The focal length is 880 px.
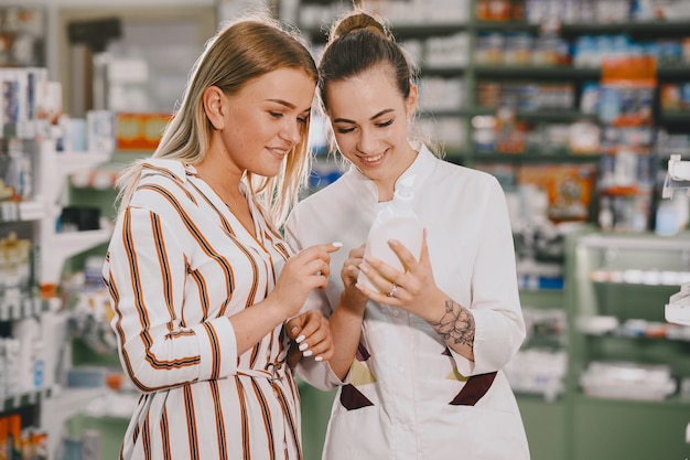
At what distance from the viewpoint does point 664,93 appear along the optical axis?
6328 mm

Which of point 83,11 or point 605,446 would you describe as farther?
point 83,11

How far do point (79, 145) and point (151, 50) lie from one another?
4.33m

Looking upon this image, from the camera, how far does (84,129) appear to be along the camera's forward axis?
5016mm

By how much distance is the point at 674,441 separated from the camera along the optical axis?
4.86 meters

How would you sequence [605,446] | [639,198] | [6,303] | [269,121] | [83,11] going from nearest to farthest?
[269,121], [6,303], [605,446], [639,198], [83,11]

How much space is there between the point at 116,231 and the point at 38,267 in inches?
98.5

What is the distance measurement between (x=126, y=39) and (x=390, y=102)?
7695mm

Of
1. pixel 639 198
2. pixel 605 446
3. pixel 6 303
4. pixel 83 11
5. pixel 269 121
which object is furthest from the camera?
pixel 83 11

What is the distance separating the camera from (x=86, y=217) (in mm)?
4551

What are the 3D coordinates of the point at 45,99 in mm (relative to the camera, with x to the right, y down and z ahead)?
(-1345, -585, 3963)

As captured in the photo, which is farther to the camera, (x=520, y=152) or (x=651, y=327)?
(x=520, y=152)

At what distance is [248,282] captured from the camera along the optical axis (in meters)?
1.77

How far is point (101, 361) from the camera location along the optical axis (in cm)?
514

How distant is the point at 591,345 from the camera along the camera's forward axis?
17.4 feet

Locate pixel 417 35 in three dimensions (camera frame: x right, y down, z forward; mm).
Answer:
(582, -1563, 7105)

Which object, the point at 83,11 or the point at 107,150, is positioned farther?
the point at 83,11

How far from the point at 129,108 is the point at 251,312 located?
25.6ft

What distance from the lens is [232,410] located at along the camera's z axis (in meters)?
1.78

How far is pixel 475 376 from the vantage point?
1.92 m

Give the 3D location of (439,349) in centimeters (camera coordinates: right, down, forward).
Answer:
(21, 26, 192)

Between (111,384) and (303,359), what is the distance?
127 inches

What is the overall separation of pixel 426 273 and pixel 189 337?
1.54 ft
